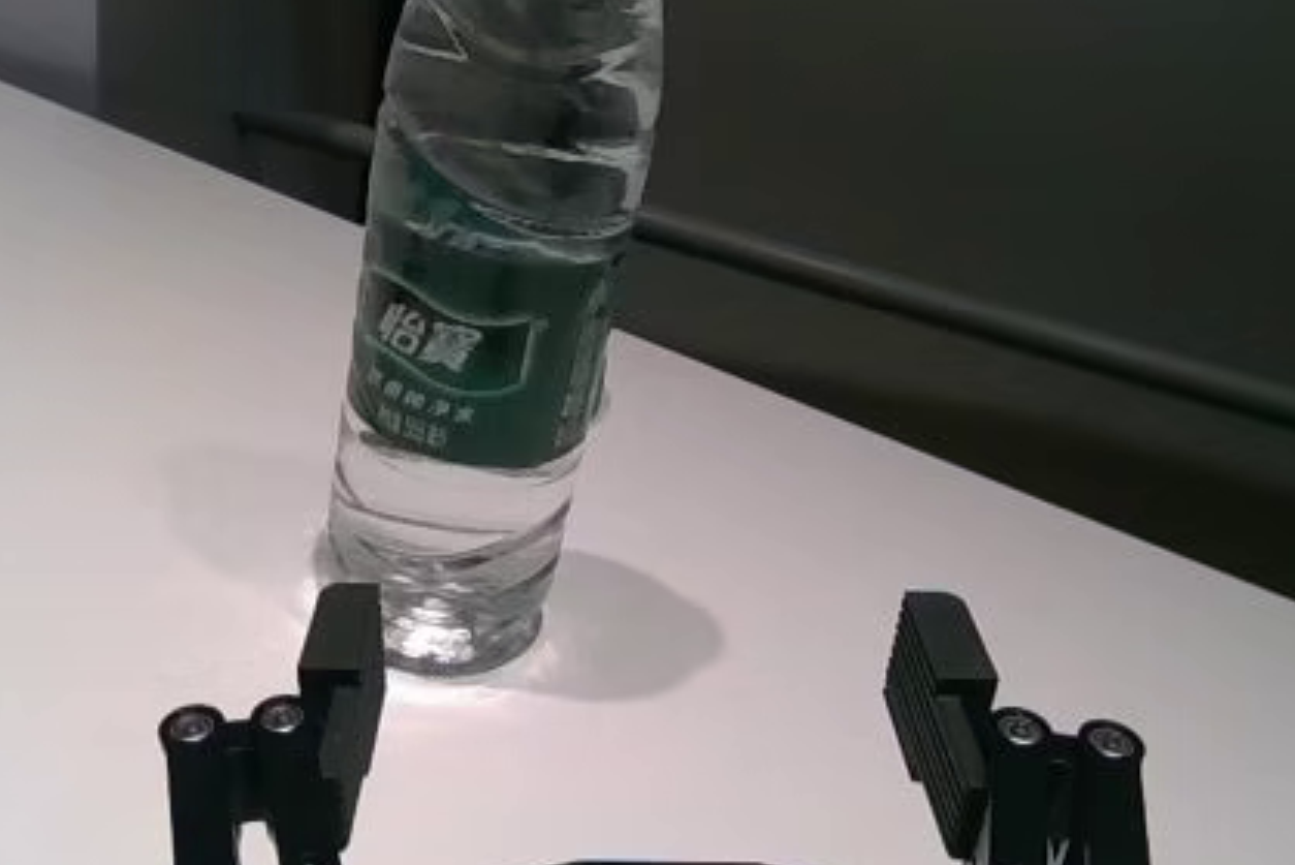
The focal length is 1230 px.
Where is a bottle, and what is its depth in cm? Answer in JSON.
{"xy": [522, 103], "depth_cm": 24.8}
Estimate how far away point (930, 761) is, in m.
0.158
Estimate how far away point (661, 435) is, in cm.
45.8
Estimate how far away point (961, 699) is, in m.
0.155
